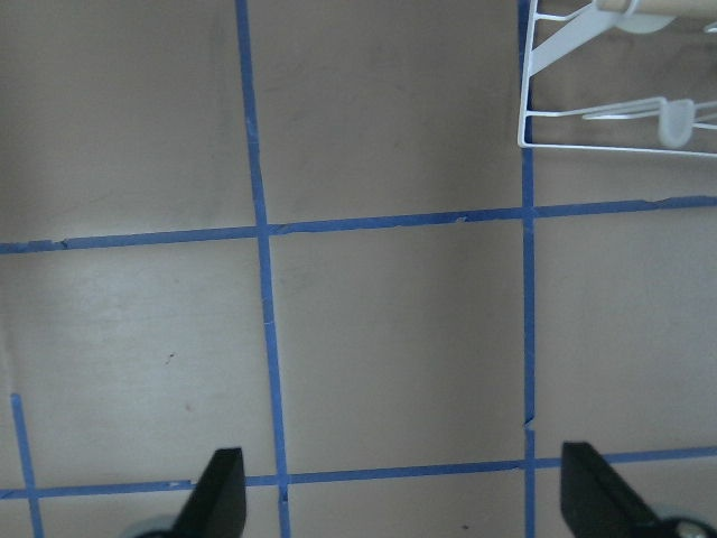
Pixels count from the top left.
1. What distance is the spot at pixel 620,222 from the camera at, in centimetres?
Close to 46.5 centimetres.
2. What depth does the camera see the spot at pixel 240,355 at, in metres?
0.484 metres from the camera.
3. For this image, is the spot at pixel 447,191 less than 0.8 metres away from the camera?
yes
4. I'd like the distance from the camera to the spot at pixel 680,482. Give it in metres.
I'd say 0.502 metres.
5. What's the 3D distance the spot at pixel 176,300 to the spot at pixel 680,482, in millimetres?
The distance is about 511 millimetres.
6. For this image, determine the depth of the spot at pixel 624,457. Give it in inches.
The depth is 19.6 inches.
